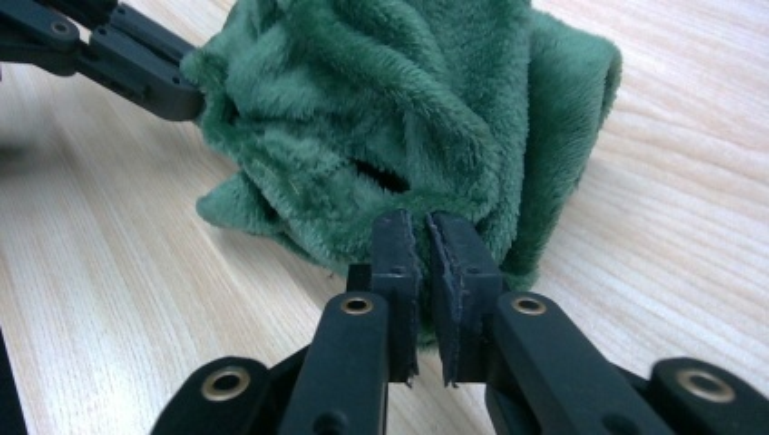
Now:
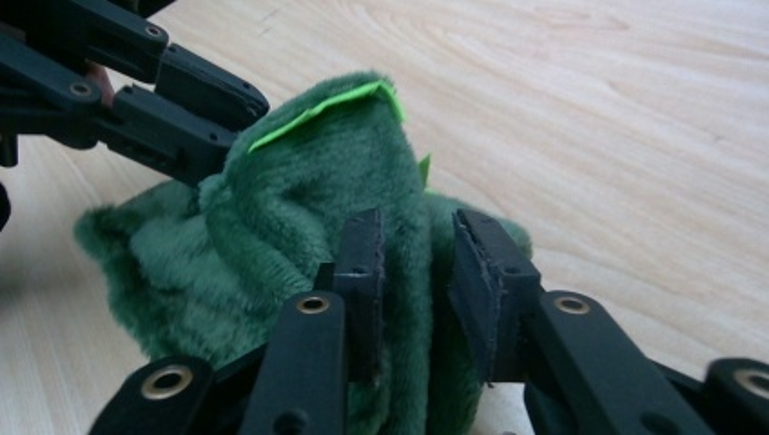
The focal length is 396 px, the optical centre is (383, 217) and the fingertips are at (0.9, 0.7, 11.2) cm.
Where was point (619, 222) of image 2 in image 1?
[692, 86]
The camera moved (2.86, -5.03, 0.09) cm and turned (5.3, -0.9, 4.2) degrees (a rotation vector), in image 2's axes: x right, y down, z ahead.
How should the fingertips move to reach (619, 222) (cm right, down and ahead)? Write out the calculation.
Match in image 1: (692, 86)
Lens distortion: small
Corrected for the turn = (692, 86) rotated by (-5.3, 0.9, -4.2) degrees = (684, 102)
Disparity in y = 102 - 222 = -120 px
Pixels from centre = 102 - 217 = -115 px
Depth = (focal length * move down - pixels from centre * move ahead) / disparity = (396 * (-5.03) - (-115) * 0.09) / (-120) = (-1991.88 - (-10.35)) / (-120) = -1981.53 / (-120) = 16.5 cm
Right of the camera = (x - centre x) * depth / focal length = (619 - 383) * 16.5 / 396 = 9.8 cm
Down from the camera = (y - centre y) * depth / focal length = (222 - 217) * 16.5 / 396 = 0.2 cm
From the fingertips = (right, down, depth) - fingertips = (9.8, 0.2, 16.5) - (0.9, 0.7, 11.2) = (8.9, -0.5, 5.3) cm
Between the fingers? no
